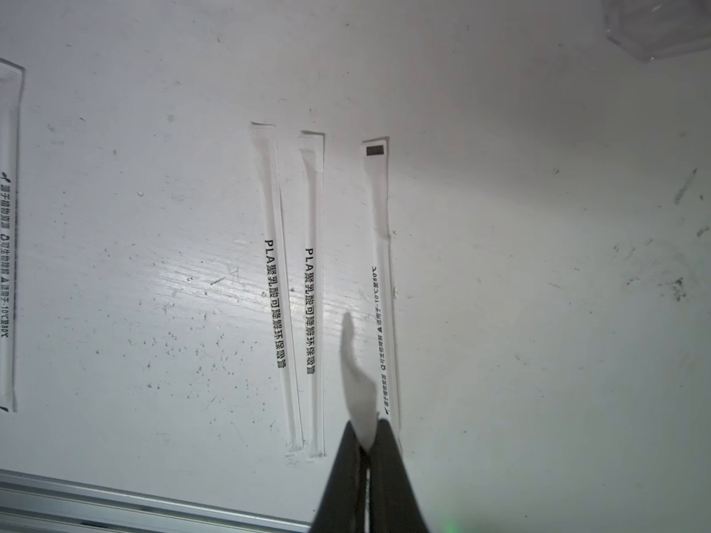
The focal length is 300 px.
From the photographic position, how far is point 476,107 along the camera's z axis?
0.558 ft

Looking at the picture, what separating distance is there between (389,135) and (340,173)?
36mm

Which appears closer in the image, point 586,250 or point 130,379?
point 586,250

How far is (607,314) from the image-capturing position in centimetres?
20.9

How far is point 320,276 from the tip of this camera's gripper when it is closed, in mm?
120

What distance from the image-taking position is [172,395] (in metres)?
0.237

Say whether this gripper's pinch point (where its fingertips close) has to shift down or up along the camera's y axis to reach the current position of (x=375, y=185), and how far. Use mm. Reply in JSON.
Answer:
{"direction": "up", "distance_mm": 96}

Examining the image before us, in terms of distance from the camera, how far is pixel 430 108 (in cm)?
17.1

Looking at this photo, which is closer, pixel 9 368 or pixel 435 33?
pixel 435 33

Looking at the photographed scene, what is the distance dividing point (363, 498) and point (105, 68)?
9.04 inches

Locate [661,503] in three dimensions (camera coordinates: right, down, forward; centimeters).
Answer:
(28.1, 20.3, 26.7)

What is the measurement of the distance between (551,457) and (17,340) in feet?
1.394

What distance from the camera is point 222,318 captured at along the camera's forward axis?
21.6cm

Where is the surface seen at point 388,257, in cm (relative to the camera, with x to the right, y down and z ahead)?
(2.2, -0.6, 19.8)

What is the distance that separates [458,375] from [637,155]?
0.579 ft

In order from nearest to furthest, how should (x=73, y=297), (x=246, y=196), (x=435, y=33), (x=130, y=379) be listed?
(x=435, y=33)
(x=246, y=196)
(x=73, y=297)
(x=130, y=379)

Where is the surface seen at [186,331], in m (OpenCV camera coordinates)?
(-0.121, 0.043, 0.219)

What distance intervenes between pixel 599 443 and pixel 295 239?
29.4 cm

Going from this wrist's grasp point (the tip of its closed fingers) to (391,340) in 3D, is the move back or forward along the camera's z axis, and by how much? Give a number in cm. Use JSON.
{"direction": "forward", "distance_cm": 12.3}

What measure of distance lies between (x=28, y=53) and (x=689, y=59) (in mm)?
366

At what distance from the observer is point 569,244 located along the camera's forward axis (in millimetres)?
194

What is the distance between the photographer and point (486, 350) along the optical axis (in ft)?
0.722

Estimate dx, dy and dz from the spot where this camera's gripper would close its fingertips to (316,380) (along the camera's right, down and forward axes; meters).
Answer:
(-0.033, 0.032, 0.135)

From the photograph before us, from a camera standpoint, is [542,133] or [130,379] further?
[130,379]

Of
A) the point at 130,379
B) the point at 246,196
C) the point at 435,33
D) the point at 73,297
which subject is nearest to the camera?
the point at 435,33

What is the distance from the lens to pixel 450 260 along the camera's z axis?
7.83 inches

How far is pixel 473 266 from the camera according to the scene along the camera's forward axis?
200mm
